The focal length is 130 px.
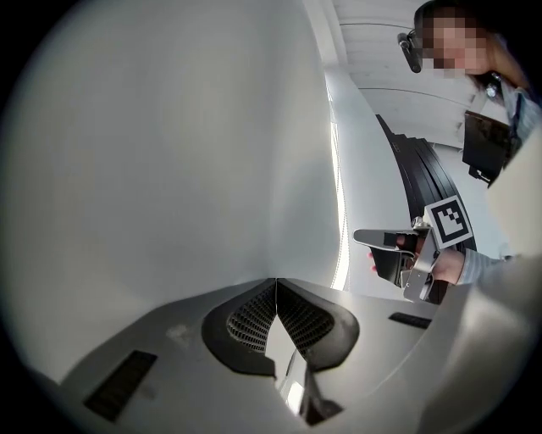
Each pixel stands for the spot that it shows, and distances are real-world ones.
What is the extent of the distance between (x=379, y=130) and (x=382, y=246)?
0.441 m

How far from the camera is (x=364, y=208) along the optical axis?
0.283 metres

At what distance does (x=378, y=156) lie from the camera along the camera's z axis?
301mm

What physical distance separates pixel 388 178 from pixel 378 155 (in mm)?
87

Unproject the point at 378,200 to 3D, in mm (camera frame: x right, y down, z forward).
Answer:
(270, -41, 271)

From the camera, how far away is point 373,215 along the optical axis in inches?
10.52

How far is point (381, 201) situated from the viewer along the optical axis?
268 mm

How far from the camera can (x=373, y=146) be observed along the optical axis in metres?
0.317

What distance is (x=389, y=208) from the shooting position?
0.834ft

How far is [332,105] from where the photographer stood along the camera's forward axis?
45.2 cm

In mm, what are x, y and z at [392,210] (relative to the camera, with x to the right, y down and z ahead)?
(295, -14, 249)

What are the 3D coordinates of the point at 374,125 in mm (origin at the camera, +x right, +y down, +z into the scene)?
(374, -336, 336)

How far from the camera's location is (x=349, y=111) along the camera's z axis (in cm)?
40.3

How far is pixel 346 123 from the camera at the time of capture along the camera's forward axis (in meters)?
0.387
